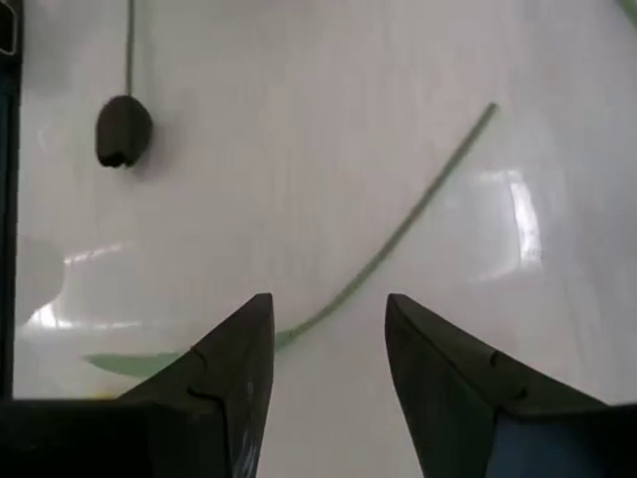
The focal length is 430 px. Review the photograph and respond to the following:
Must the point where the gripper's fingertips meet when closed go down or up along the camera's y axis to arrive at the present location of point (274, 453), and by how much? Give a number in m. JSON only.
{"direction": "down", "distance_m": 0.101}

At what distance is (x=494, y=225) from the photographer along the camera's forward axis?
0.234 metres

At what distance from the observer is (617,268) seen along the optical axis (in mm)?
218

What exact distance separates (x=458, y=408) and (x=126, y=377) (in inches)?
9.88

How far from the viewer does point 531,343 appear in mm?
221

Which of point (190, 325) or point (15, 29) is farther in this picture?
point (15, 29)

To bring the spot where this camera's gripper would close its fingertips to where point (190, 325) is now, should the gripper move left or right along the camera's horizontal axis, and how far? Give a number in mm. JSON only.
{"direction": "left", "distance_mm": 83}

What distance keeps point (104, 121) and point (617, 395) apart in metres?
0.321

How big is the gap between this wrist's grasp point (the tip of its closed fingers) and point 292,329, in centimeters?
14.3

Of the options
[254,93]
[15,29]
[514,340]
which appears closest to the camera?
[514,340]

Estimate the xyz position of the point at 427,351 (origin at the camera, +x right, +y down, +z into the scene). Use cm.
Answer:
(2.0, 2.0, 7.9)

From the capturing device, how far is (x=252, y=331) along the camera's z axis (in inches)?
3.17

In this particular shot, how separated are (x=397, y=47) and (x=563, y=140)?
107 mm

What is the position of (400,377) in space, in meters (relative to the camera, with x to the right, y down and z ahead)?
(0.017, 0.030, 0.094)

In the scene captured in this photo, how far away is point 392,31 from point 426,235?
0.128 meters

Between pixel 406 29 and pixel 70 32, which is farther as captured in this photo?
pixel 70 32

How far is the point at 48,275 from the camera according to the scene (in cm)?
29.1

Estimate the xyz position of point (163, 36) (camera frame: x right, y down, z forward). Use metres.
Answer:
(-0.112, -0.146, 0.303)

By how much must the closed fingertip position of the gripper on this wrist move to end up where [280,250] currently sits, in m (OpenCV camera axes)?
(-0.027, -0.012, 0.148)

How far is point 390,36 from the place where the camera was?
26.5 cm

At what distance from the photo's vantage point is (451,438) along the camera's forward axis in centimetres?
7.2

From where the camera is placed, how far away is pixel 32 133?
31.5cm

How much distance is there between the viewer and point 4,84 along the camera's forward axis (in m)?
0.322

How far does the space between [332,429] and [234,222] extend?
0.133 m

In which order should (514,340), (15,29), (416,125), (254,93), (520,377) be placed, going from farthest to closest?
1. (15,29)
2. (254,93)
3. (416,125)
4. (514,340)
5. (520,377)

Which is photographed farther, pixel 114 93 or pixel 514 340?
pixel 114 93

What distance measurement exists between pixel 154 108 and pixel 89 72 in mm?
70
